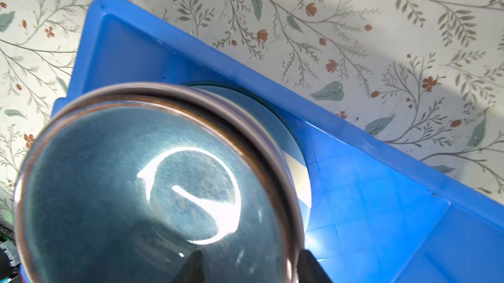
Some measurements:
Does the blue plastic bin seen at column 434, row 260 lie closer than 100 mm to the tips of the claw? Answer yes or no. No
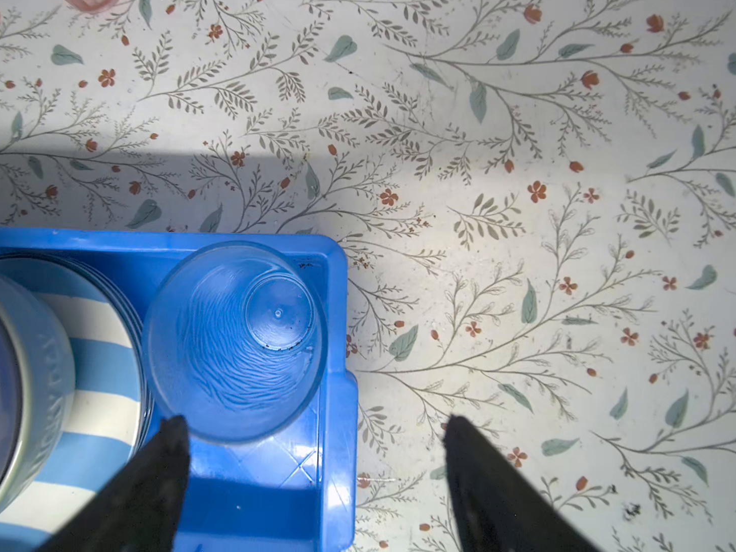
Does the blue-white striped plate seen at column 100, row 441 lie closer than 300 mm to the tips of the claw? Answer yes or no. Yes
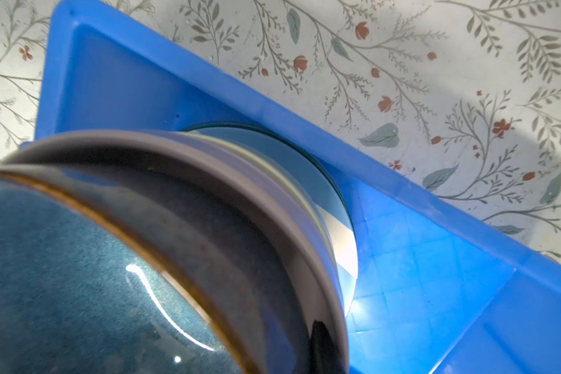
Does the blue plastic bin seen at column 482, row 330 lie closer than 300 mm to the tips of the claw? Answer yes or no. Yes
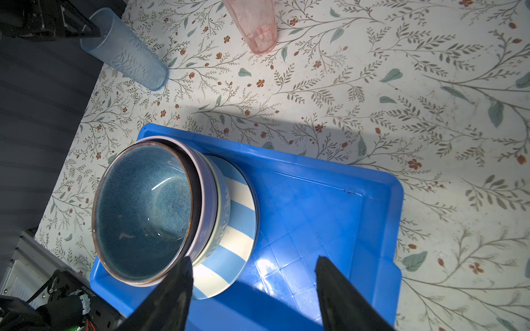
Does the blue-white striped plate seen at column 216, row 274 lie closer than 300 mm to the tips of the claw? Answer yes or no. Yes
